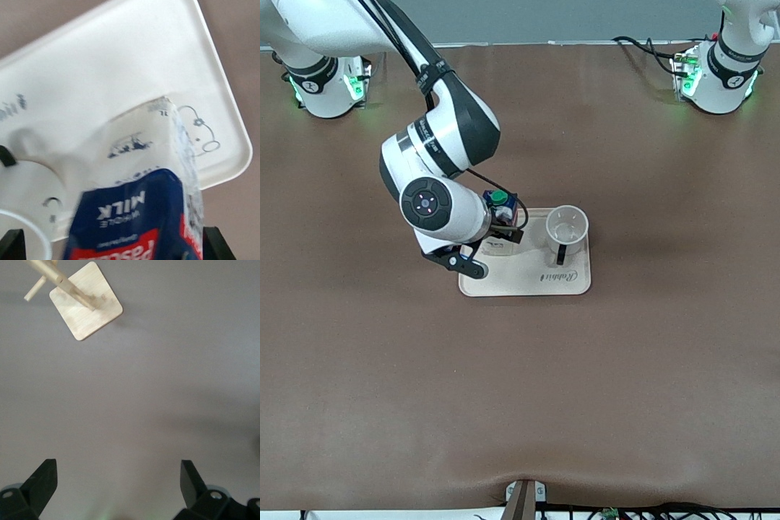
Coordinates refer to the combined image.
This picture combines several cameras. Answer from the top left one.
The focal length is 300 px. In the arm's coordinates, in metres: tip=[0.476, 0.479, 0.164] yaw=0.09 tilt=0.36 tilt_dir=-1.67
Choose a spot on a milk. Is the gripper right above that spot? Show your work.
Milk: pixel (132, 239)
Spot straight below the gripper: (113, 232)
Offset right in the picture ≈ 0.011 m
Offset up in the picture ≈ 0.010 m, ignoring height (the point only appears below the landing spot because of the viewpoint)
Picture right, in the arm's axes = (cos(yaw), sin(yaw)) = (cos(0.09), sin(0.09)) = (0.996, 0.090)
Picture up, in the arm's axes = (-sin(yaw), cos(yaw)) = (-0.090, 0.996)
Move = offset right * picture right + offset up * picture up = 0.011 * (0.996, 0.090) + 0.010 * (-0.090, 0.996) = (0.010, 0.011) m
Goal = tip + move = (0.476, 0.479) + (0.010, 0.011) = (0.486, 0.490) m
Length of the move = sqrt(0.010^2 + 0.011^2) = 0.015 m
Lined up (within 0.02 m)? 0.015 < 0.02, so yes
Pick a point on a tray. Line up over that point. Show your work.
Tray: pixel (117, 52)
Spot straight below the gripper: (113, 232)
Offset right in the picture ≈ -0.013 m
Offset up in the picture ≈ 0.060 m
Picture right, in the arm's axes = (cos(yaw), sin(yaw)) = (cos(0.09), sin(0.09)) = (0.996, 0.090)
Picture up, in the arm's axes = (-sin(yaw), cos(yaw)) = (-0.090, 0.996)
Move = offset right * picture right + offset up * picture up = -0.013 * (0.996, 0.090) + 0.060 * (-0.090, 0.996) = (-0.018, 0.059) m
Goal = tip + move = (0.476, 0.479) + (-0.018, 0.059) = (0.458, 0.538) m
Length of the move = sqrt((-0.018)^2 + 0.059^2) = 0.062 m
Lined up already (within 0.02 m)? 0.062 >= 0.02, so no
